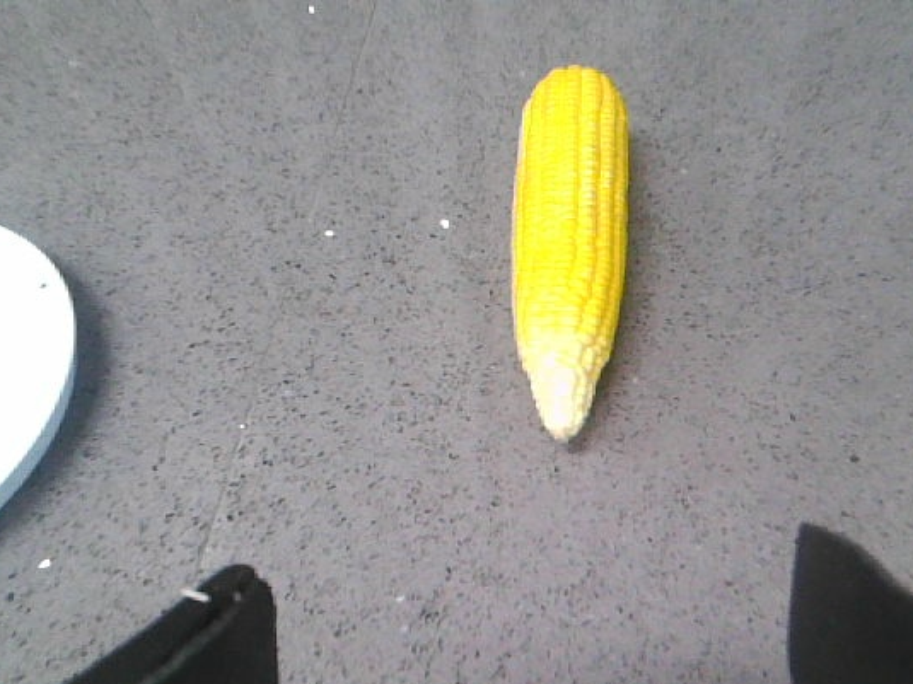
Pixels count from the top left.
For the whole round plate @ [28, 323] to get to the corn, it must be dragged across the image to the right.
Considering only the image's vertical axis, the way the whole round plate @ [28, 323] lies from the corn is down.
